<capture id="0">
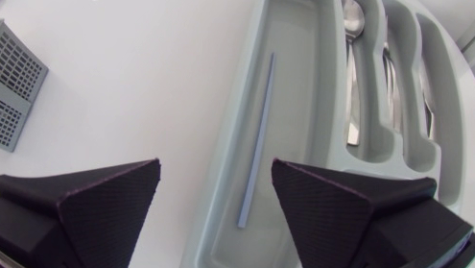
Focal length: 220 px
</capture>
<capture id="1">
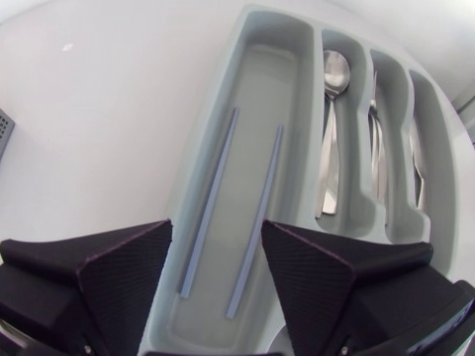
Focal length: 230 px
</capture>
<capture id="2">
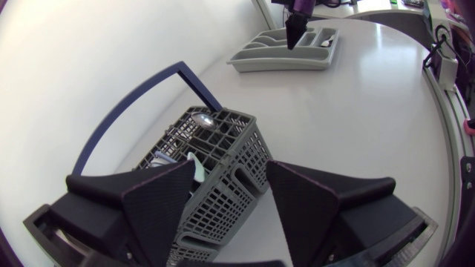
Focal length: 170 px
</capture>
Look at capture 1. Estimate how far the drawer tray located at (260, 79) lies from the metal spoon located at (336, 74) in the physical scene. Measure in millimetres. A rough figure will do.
90 mm
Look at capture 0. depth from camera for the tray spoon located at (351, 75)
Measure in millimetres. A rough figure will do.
214 mm
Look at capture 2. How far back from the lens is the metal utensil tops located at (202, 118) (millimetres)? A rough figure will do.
204 mm
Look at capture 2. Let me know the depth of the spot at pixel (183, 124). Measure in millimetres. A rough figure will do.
263 mm
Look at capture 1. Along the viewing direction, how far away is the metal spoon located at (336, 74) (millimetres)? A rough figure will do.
224 mm
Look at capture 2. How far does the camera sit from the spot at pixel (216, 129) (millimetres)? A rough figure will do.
204 mm
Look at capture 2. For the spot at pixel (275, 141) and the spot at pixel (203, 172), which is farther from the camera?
the spot at pixel (275, 141)
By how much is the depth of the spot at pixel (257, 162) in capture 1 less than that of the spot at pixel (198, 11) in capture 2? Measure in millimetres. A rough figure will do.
554 mm
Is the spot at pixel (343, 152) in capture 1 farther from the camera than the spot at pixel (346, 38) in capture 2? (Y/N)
N
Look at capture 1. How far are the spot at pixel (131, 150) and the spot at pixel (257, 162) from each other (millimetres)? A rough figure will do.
119 mm
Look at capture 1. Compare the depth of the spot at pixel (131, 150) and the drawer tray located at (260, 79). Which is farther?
the drawer tray located at (260, 79)
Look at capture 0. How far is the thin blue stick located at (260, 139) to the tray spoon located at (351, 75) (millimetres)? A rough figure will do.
128 mm
